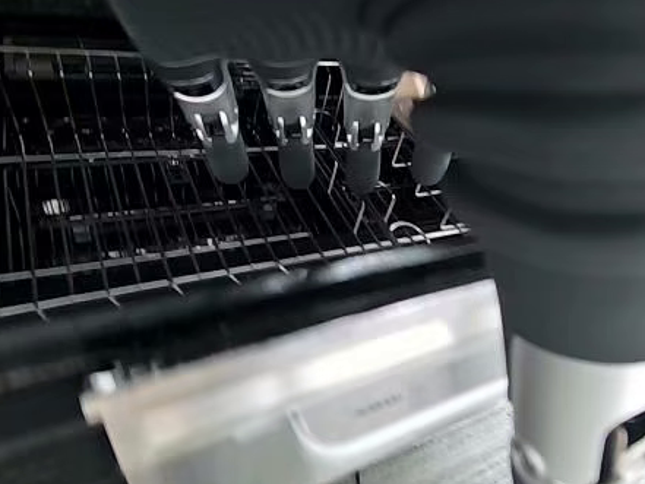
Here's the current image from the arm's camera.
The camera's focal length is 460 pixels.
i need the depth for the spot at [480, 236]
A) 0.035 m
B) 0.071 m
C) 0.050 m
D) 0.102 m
B)
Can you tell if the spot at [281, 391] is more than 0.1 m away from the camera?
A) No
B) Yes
B)
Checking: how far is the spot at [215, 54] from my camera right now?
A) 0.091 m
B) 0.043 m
A)
